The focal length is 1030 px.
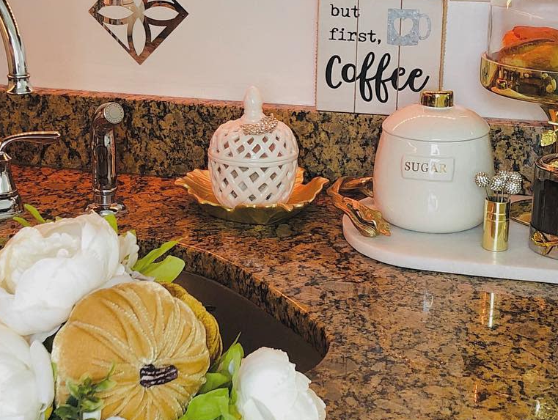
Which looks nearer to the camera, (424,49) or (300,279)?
(300,279)

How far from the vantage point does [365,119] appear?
1487 millimetres

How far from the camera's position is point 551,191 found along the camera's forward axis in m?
1.23

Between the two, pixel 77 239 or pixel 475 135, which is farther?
pixel 475 135

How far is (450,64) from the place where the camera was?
1.46 meters

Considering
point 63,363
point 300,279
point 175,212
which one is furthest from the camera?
point 175,212

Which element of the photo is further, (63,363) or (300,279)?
(300,279)

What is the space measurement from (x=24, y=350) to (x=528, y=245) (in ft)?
2.47

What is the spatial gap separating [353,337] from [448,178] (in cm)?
30

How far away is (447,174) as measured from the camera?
1260 millimetres

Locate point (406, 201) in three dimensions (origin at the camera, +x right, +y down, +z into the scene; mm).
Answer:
(156, -11, 1282)

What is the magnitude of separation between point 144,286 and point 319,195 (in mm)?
766

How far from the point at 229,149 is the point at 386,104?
0.87ft

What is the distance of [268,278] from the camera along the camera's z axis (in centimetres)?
120

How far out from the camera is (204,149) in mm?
1553

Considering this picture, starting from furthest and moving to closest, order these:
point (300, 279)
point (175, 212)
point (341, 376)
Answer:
point (175, 212)
point (300, 279)
point (341, 376)

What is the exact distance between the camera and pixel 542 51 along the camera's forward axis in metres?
1.26

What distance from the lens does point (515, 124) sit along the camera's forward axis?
1.42 m

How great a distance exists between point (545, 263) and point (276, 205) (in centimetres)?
34

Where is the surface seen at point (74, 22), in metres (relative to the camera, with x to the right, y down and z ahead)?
(-0.32, -0.29, 1.57)

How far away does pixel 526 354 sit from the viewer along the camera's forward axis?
1.03 meters

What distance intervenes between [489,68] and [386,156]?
17cm

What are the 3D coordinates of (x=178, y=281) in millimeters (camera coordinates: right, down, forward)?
(-131, 94, 1343)
